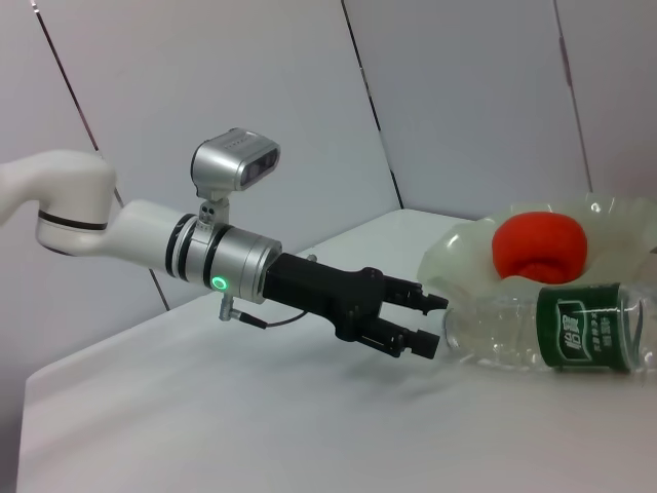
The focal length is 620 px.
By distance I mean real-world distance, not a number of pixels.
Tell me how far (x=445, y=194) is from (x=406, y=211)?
0.112m

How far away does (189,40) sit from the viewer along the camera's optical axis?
856 mm

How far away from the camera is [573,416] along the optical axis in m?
0.415

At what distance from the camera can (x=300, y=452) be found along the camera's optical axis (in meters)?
0.472

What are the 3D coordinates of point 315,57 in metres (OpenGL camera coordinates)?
(-0.030, 0.286, -0.934)

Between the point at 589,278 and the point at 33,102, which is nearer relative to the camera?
the point at 589,278

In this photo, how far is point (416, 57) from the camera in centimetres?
83.0

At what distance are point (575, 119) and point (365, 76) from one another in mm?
415

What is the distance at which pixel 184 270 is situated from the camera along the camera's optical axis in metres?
0.504

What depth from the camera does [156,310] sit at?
90.9 cm

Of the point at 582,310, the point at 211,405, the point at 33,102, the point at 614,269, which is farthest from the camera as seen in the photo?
the point at 33,102

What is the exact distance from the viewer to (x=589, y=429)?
0.397 meters

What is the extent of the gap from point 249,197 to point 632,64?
557 millimetres

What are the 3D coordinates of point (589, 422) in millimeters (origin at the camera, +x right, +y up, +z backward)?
(163, -112, -403)

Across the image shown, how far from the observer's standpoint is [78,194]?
19.55 inches

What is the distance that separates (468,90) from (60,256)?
0.572m

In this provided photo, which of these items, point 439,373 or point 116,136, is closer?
point 439,373

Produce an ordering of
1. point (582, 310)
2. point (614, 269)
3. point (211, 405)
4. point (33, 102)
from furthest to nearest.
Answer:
point (33, 102)
point (211, 405)
point (614, 269)
point (582, 310)

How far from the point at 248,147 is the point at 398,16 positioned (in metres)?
0.435

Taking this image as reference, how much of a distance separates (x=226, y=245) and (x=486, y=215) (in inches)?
17.70

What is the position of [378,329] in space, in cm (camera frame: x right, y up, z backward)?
(3.3, -6.3, -47.8)

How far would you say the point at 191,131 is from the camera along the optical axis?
2.892ft

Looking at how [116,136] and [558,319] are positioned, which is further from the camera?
[116,136]
